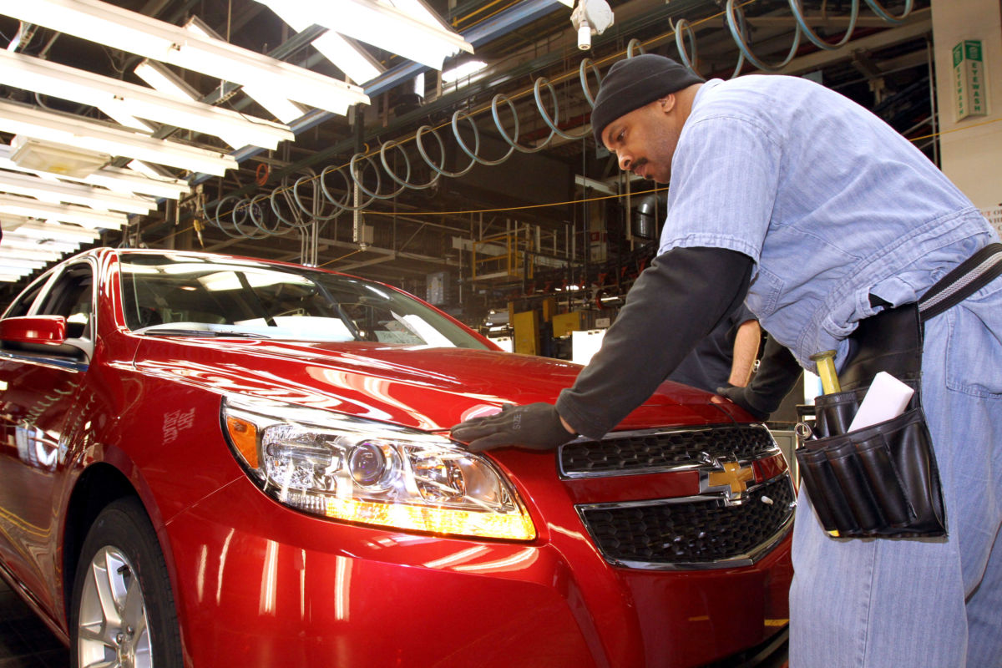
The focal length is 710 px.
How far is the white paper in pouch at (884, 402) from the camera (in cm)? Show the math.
Edges: (884, 371), (850, 432)
Actual size ≈ 9.9 cm
Apparent size = √((884 − 850)² + (432 − 371)²) = 70 px
Distance = focal length × actual size ÷ apparent size = 710 × 9.9 ÷ 70 = 100.4 cm
